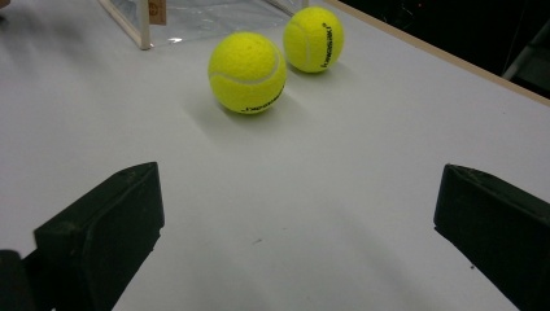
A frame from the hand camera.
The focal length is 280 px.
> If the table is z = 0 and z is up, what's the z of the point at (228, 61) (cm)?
5.4 cm
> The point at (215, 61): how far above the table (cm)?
4.9 cm
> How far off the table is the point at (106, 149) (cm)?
0.0 cm
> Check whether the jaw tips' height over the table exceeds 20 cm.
No
